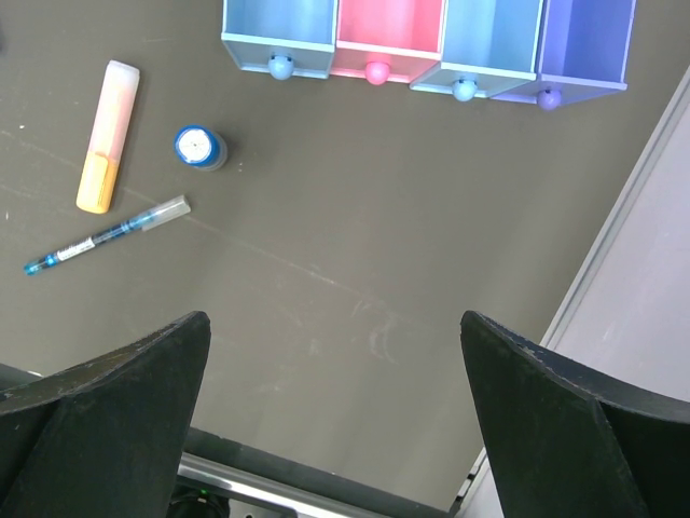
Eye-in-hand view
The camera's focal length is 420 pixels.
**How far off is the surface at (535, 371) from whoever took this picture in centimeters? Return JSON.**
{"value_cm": 9.3}

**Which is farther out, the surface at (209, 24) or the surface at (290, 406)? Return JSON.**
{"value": "surface at (290, 406)"}

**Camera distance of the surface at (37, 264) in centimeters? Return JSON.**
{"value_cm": 34.1}

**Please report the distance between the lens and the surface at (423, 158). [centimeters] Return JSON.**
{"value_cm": 38.1}

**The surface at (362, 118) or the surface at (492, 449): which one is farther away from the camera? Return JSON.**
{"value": "surface at (362, 118)"}

